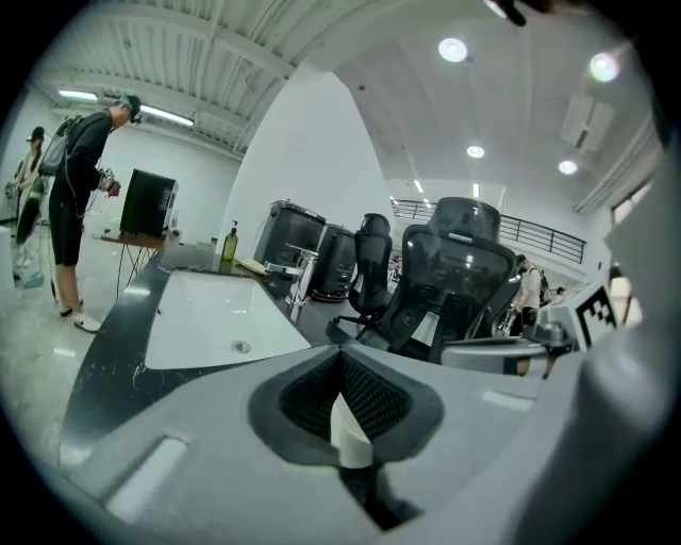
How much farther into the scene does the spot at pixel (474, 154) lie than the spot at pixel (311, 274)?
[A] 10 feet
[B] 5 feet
A

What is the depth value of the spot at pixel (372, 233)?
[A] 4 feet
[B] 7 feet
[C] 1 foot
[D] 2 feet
A

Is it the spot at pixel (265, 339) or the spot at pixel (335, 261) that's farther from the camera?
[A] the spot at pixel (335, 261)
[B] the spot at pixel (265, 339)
A

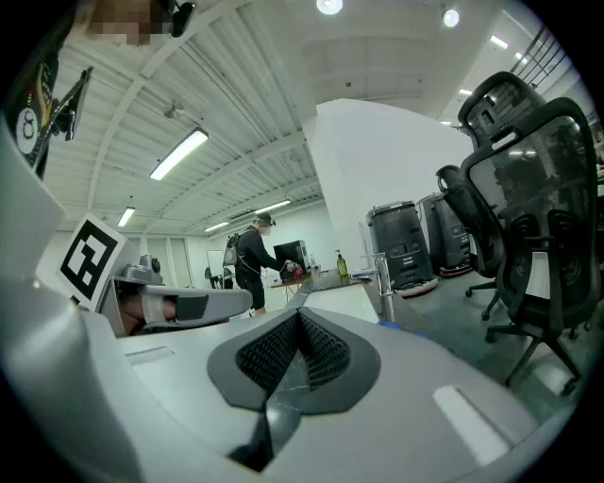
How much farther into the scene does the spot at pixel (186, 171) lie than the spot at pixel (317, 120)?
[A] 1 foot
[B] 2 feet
B

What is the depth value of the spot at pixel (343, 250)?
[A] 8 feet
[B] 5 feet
B

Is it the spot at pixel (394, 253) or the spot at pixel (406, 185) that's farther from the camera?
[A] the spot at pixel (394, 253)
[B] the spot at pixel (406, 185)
B

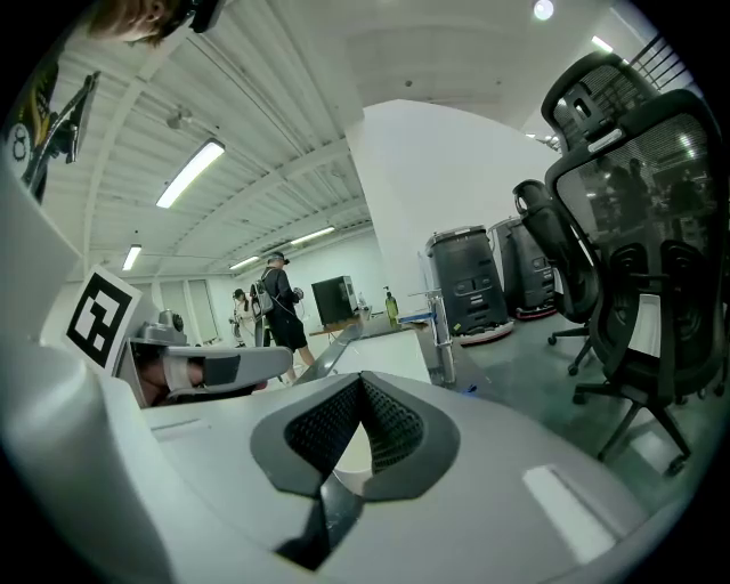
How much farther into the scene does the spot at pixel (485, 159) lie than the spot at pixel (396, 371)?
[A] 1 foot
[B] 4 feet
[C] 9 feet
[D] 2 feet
B

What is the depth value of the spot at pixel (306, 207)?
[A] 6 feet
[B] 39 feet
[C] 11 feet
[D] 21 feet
C

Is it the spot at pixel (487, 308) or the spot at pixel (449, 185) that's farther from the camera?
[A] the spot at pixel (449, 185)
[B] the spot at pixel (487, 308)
A

